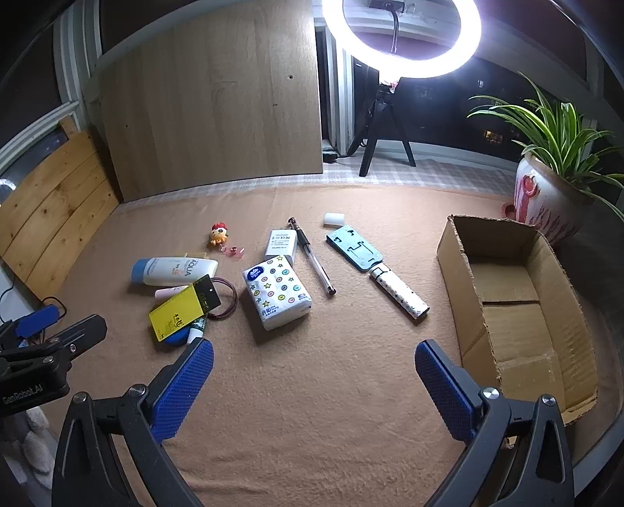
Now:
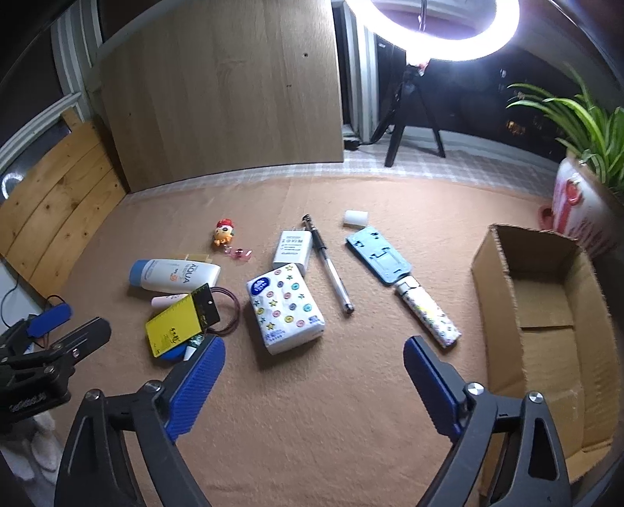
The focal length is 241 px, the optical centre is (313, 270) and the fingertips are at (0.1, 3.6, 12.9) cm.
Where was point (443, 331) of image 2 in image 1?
[413, 305]
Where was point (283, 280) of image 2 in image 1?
[275, 268]
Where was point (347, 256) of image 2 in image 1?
[328, 250]
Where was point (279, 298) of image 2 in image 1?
[272, 281]
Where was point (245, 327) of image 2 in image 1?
[241, 310]
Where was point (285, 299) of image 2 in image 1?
[277, 282]
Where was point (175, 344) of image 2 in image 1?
[179, 327]
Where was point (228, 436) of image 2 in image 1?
[230, 406]
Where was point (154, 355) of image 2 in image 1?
[158, 339]
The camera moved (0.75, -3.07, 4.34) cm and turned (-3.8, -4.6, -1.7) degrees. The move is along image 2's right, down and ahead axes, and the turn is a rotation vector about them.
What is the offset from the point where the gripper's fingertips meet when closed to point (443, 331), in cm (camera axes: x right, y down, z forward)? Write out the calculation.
Match in image 1: (413, 305)
Lens distortion: too large to triangulate
Estimated depth ≈ 19.1 cm
Right of the camera ≈ 11.9 cm
Down from the camera ≈ 5.6 cm
From the fingertips = (right, down, depth) - fingertips = (11.9, 5.6, 19.1) - (0.1, 3.6, 12.9) = (11.8, 2.0, 6.2) cm
If I closed now, would that point be between the fingertips? no
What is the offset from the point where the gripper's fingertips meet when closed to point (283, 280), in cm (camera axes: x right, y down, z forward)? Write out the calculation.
Match in image 1: (275, 268)
Lens distortion: small
Without the rotation = (275, 268) rotated by (3.8, 4.6, 1.7) degrees = (295, 251)
Shift in y = 251 - 280 = -29 px
Pixels from centre = 251 - 270 = -19 px
Depth = (focal length * move down - pixels from centre * move ahead) / shift = (241 * (-3.07) - (-19) * 4.34) / (-29) = (-739.87 - (-82.46)) / (-29) = -657.41 / (-29) = 22.7 cm
Right of the camera = (x - centre x) * depth / focal length = (283 - 313) * 22.7 / 241 = -2.8 cm
Down from the camera = (y - centre y) * depth / focal length = (280 - 270) * 22.7 / 241 = 0.9 cm
From the fingertips = (right, down, depth) - fingertips = (-2.8, 0.9, 22.7) - (0.1, 3.6, 12.9) = (-2.9, -2.7, 9.8) cm
If I closed now, would that point be between the fingertips? no
